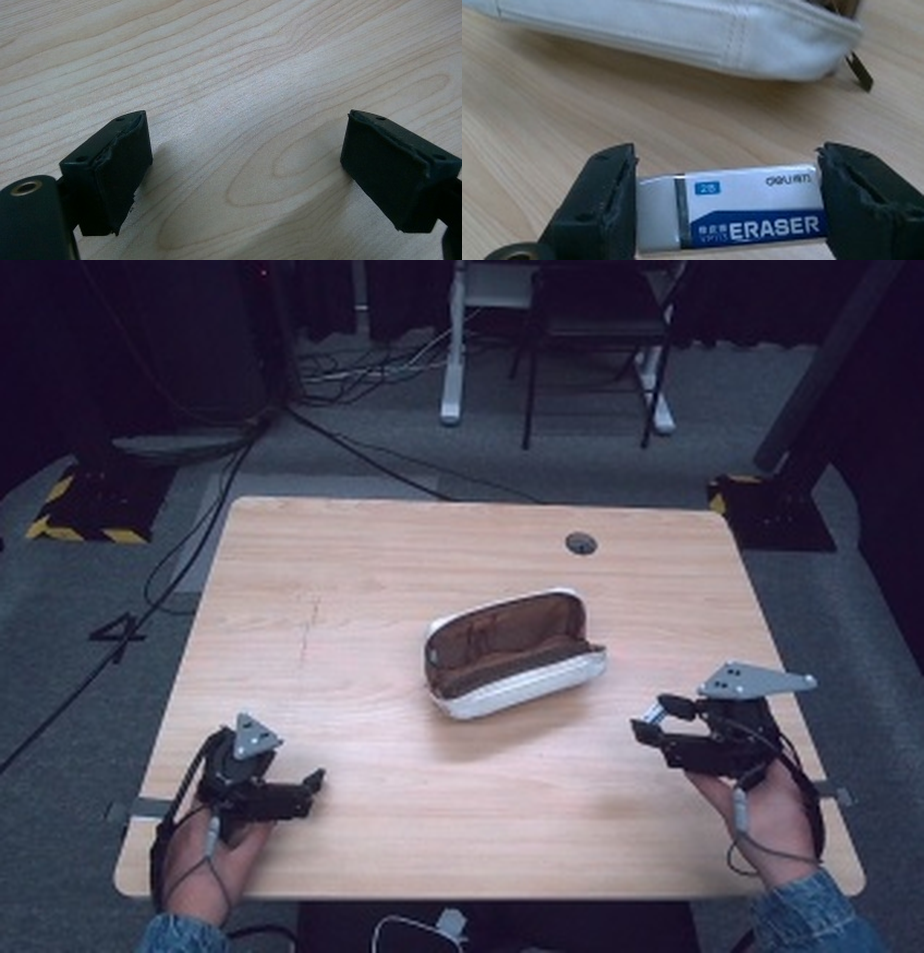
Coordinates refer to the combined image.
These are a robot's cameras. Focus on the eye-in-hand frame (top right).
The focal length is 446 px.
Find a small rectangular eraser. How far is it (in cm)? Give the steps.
Pixel: (731, 214)
Edge pixels: (727, 171), (732, 249)
Size in pixels = sqrt((732 - 727)^2 + (249 - 171)^2) = 78 px
True size: about 1.6 cm
Depth = focal length * true size / size in pixels = 446 * 1.6 / 78 = 9.1 cm
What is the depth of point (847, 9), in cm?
22.9
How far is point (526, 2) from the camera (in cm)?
20.8
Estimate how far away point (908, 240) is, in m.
0.067
